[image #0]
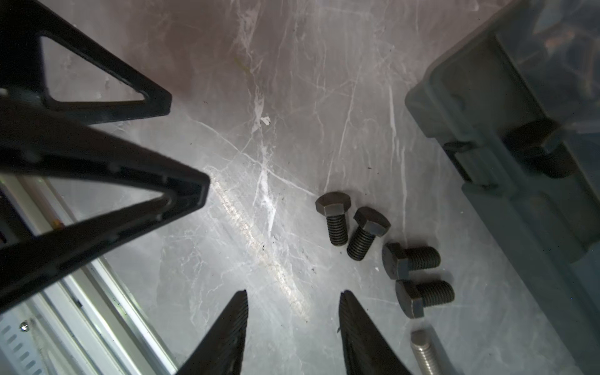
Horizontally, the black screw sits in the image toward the right.
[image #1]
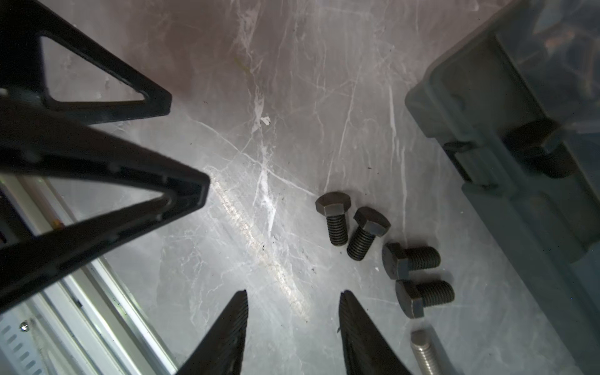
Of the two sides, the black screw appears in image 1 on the right.
